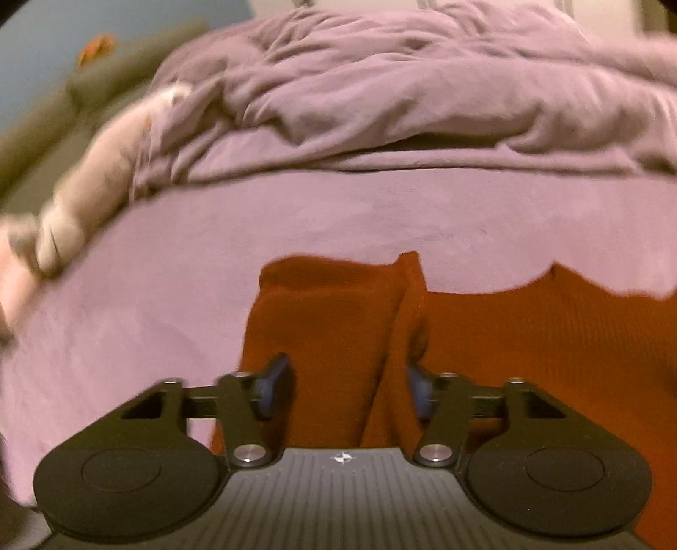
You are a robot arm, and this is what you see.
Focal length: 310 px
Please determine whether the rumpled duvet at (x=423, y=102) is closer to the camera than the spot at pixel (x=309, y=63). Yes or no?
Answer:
yes
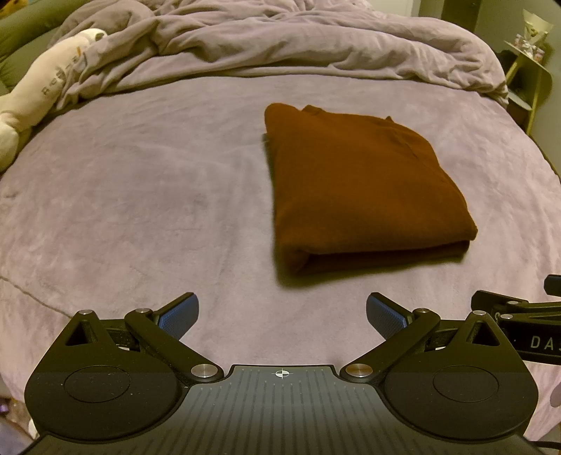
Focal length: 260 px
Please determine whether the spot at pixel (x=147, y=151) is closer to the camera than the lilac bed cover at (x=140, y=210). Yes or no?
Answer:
no
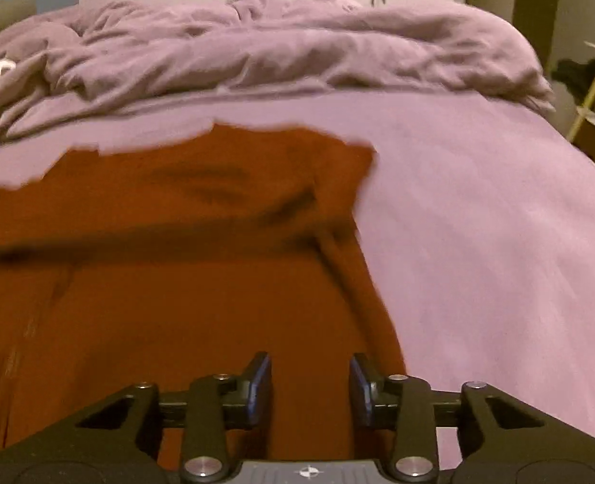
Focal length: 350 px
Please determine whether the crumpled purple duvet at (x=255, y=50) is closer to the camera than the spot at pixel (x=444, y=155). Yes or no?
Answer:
no
